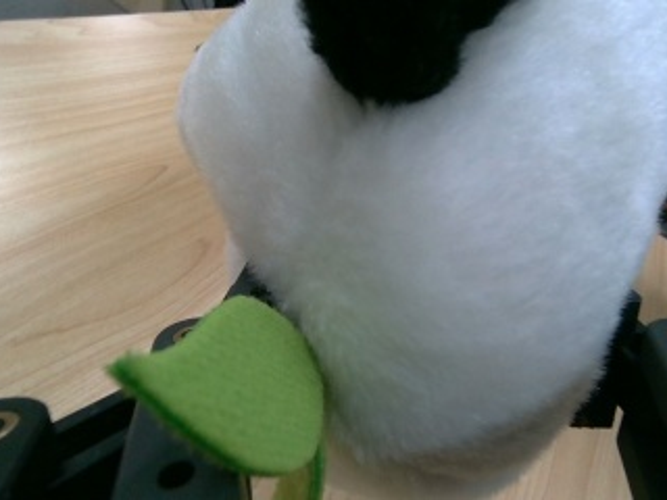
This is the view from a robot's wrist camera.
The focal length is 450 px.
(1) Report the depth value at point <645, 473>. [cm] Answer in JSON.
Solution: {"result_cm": 6.4}
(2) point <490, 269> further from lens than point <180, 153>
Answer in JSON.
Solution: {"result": false}
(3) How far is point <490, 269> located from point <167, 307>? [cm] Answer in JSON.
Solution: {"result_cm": 18.9}
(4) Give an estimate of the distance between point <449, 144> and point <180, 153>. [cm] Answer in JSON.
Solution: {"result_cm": 27.2}
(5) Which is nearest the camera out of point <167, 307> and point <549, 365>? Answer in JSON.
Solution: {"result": "point <549, 365>"}
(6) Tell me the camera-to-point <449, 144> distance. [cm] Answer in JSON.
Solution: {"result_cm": 5.9}
